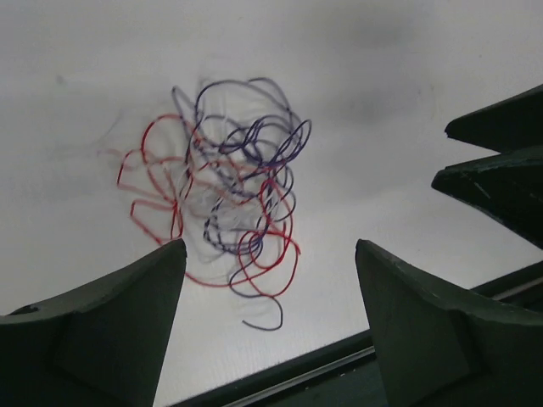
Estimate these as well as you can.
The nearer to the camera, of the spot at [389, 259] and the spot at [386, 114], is the spot at [389, 259].
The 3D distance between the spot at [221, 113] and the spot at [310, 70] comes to 8.5 centimeters.
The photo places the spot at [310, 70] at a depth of 27.7 centimeters.
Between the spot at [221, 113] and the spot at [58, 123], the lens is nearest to the spot at [58, 123].
